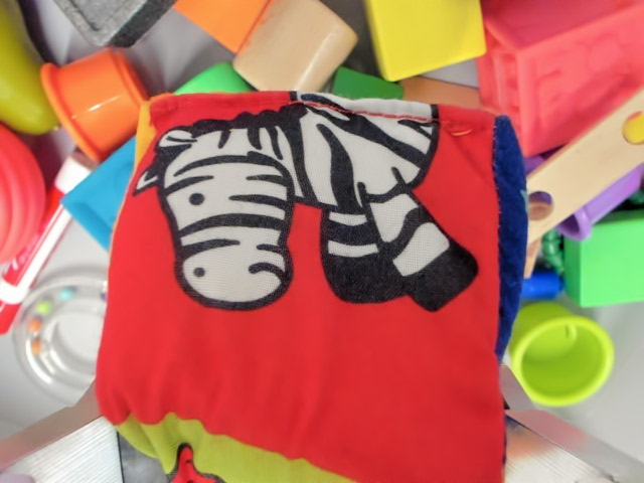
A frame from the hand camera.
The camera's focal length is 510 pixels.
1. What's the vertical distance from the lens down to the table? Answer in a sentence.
It's 27.7 centimetres up.
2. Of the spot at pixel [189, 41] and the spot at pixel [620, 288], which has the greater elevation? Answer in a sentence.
The spot at pixel [620, 288] is higher.
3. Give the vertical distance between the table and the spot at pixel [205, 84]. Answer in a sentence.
It's 4.1 centimetres up.
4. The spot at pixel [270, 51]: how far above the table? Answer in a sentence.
Its height is 3.2 centimetres.
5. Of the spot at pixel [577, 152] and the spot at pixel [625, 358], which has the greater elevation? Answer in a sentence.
The spot at pixel [577, 152] is higher.
